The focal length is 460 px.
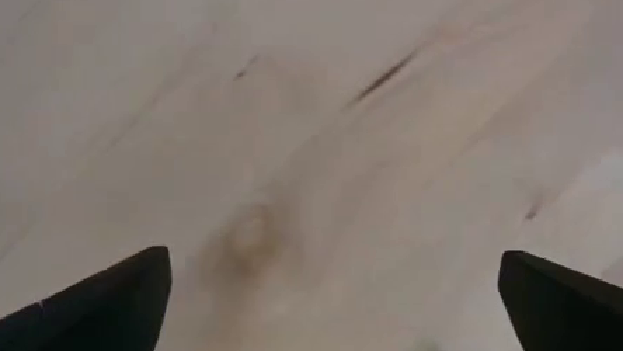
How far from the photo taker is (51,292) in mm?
155

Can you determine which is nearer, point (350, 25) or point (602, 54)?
point (350, 25)

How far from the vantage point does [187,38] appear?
150 millimetres

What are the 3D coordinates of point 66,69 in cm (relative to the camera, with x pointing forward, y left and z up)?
(14.3, 8.0, 3.5)

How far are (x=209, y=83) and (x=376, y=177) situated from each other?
0.235 ft

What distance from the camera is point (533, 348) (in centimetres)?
9.5

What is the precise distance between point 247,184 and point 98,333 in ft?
0.31

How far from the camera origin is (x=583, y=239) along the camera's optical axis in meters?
0.21

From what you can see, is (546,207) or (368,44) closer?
(368,44)

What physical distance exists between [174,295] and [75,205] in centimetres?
4.9

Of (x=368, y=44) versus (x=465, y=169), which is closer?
(x=368, y=44)

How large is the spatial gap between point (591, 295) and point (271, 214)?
110 millimetres

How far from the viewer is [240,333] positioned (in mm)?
177

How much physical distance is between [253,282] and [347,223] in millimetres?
43

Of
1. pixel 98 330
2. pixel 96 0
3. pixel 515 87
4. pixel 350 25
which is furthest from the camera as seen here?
pixel 515 87

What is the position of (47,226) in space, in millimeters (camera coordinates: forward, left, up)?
(151, 92, -18)

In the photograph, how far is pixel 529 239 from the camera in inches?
7.91

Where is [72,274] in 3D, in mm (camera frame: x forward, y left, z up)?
(156, 86, -36)

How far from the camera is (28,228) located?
5.88 inches

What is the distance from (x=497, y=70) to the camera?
0.18m

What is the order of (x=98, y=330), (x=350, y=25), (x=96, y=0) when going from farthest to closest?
1. (x=350, y=25)
2. (x=96, y=0)
3. (x=98, y=330)

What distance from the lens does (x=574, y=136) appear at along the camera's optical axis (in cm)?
19.5

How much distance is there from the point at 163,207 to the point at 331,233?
0.07 m
